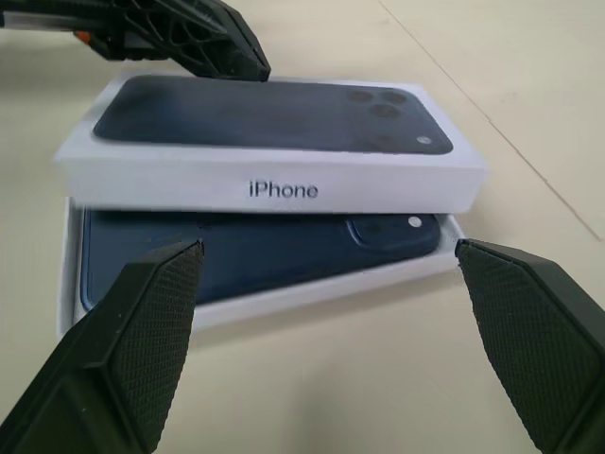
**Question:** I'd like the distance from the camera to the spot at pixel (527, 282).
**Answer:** roughly 2.8 inches

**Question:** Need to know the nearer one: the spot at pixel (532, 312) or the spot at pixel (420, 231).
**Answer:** the spot at pixel (532, 312)

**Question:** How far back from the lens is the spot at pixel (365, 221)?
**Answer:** roughly 6.7 inches

